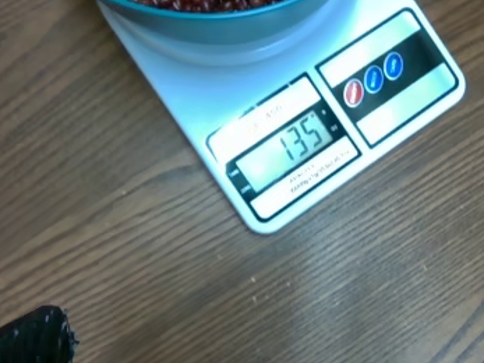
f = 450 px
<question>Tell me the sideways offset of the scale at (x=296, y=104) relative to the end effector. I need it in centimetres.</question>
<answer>About 0.2 cm right, I think.</answer>
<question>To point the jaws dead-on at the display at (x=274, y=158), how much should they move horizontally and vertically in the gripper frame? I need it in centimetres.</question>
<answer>It's 1.0 cm left and 2.9 cm down.</answer>
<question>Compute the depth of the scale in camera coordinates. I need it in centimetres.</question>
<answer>It's about 24.9 cm away.</answer>
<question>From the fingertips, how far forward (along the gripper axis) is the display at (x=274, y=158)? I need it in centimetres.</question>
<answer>It's 15.3 cm.</answer>
